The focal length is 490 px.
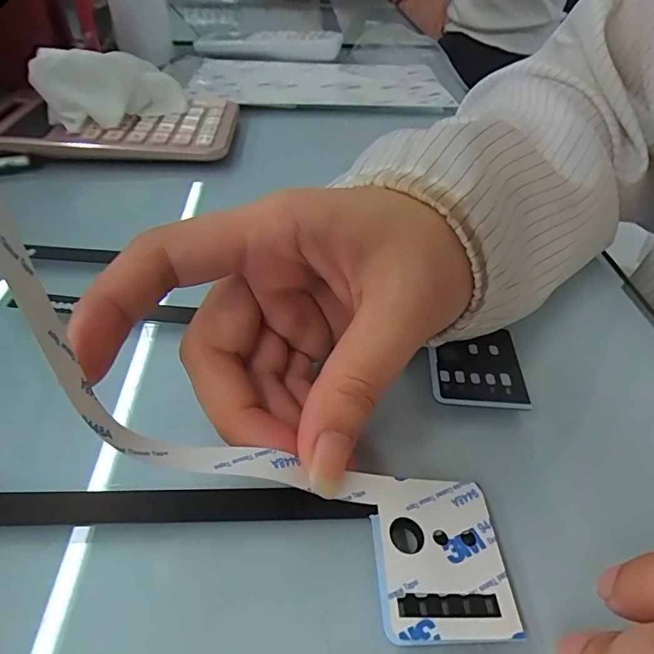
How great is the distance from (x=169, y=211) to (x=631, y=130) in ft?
1.090

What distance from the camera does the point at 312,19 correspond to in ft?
3.268

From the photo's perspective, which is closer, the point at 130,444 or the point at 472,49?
the point at 130,444

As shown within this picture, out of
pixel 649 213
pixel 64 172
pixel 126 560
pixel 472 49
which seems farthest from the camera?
pixel 472 49

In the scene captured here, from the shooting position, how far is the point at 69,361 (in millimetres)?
123

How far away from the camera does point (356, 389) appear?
0.143 metres

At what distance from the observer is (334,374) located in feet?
0.476

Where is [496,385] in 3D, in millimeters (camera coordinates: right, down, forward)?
(67, 23, 195)

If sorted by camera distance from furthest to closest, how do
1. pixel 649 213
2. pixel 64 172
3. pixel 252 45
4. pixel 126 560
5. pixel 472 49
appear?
pixel 472 49, pixel 252 45, pixel 64 172, pixel 649 213, pixel 126 560

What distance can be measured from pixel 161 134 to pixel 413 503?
29.9cm

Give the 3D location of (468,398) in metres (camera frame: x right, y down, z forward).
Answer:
(0.054, 0.027, 0.189)

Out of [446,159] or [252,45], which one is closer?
[446,159]

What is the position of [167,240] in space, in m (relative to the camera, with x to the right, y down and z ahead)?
(-0.045, -0.025, 0.140)

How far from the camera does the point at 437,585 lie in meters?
0.135

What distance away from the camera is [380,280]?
0.489 feet

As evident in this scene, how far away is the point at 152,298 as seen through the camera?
0.462ft

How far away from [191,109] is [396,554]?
35.4cm

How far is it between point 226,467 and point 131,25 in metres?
0.580

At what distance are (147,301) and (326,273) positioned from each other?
0.176 ft

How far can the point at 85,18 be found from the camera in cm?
48.2

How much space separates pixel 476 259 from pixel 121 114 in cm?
31.4

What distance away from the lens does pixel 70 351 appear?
4.86 inches

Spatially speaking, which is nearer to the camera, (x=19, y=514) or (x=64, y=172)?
(x=19, y=514)
